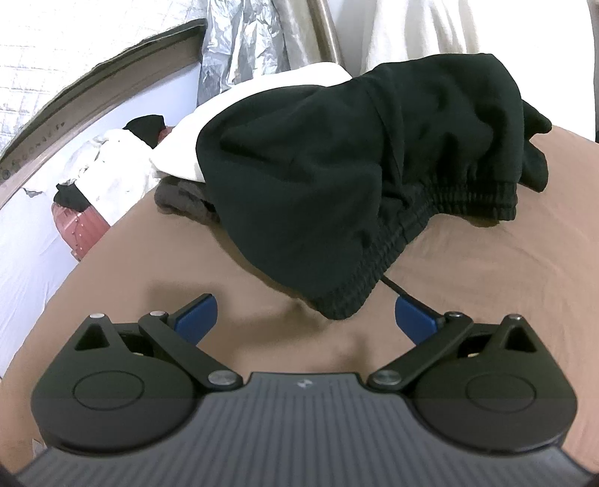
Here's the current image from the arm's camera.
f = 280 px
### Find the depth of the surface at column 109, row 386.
55 mm.

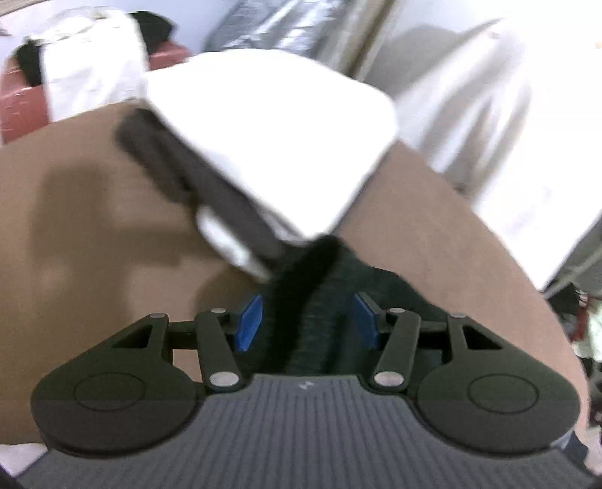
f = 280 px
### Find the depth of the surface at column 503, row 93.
615 mm.

